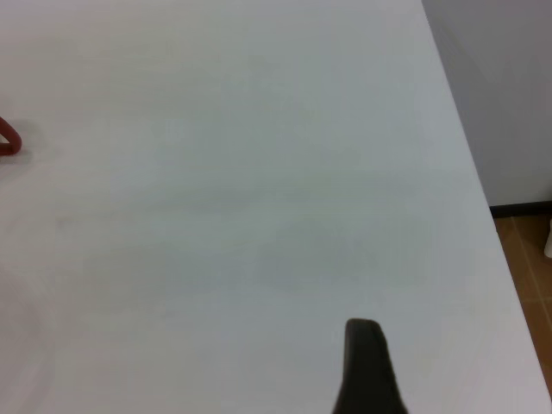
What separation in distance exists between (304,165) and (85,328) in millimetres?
248

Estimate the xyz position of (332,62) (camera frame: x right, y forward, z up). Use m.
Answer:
(0.069, 0.591, 0.167)

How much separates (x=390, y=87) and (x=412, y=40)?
0.079 m

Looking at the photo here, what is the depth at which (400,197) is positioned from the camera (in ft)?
1.657

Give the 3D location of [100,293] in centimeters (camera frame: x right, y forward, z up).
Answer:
(-14.5, 44.7, -7.0)

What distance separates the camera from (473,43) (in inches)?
32.49

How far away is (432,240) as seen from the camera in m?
0.483

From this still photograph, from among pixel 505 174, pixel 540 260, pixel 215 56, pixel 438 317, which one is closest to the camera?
pixel 438 317

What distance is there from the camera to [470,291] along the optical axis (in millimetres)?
459

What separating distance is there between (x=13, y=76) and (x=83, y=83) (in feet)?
0.249

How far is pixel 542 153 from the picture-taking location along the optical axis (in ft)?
3.919

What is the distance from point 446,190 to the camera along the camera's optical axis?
0.510 meters

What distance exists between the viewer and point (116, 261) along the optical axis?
46.2cm

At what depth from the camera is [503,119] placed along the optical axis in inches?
40.85

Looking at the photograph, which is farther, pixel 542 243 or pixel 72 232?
pixel 542 243

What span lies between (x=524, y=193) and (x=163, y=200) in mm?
1180

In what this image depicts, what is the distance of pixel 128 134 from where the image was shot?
53.1 cm

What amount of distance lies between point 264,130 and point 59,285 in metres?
0.243

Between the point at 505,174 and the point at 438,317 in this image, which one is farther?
the point at 505,174

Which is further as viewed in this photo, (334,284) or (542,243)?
(542,243)

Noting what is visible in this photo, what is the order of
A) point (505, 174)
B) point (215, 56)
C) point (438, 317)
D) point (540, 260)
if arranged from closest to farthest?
point (438, 317), point (215, 56), point (505, 174), point (540, 260)

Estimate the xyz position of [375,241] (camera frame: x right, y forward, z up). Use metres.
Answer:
(0.095, 0.480, -0.028)

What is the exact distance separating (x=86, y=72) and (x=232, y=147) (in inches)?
7.32
